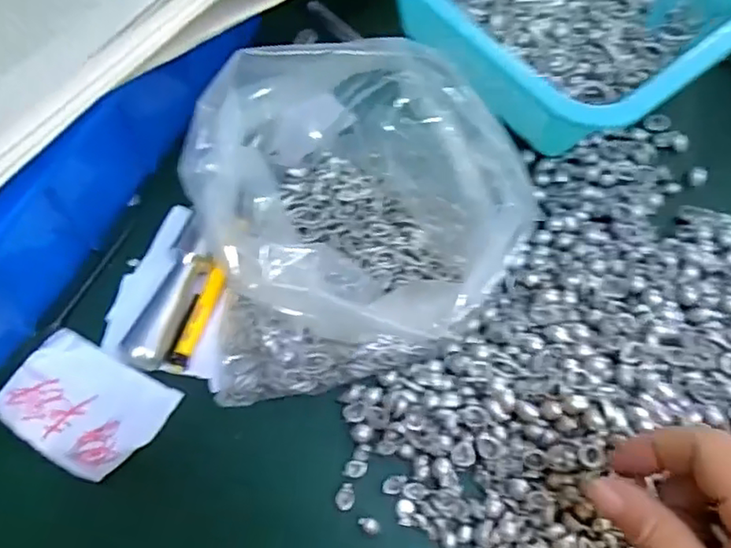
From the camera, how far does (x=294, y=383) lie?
0.308 m

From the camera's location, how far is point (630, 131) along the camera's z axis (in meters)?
0.391

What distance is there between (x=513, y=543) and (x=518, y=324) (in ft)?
0.342

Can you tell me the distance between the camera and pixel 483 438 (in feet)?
0.981

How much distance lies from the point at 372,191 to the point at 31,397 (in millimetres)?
197

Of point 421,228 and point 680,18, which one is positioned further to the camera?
point 680,18

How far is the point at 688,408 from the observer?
0.308 m

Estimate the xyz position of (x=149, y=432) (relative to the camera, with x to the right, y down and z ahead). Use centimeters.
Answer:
(-10.4, 7.6, 29.9)

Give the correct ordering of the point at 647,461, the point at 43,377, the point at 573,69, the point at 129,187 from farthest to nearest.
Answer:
the point at 573,69 > the point at 129,187 > the point at 43,377 > the point at 647,461

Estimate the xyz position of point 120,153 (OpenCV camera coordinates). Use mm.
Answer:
(-130, -64, 330)

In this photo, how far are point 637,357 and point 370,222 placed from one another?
14.9cm

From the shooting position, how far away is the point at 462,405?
0.994 feet

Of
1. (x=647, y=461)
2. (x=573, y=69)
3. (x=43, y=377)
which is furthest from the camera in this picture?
(x=573, y=69)

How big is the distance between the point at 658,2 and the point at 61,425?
18.12 inches

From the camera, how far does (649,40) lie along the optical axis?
0.415m

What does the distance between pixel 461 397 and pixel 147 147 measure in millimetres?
218

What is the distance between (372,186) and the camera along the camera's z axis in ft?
1.088

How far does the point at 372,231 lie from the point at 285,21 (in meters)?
0.188

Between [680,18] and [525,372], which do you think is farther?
[680,18]

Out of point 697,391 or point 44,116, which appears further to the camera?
point 697,391

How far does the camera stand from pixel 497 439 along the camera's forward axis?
0.299 meters

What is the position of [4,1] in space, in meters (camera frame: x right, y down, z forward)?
(-0.152, -0.115, 0.261)

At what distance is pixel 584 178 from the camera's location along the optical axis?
14.40 inches
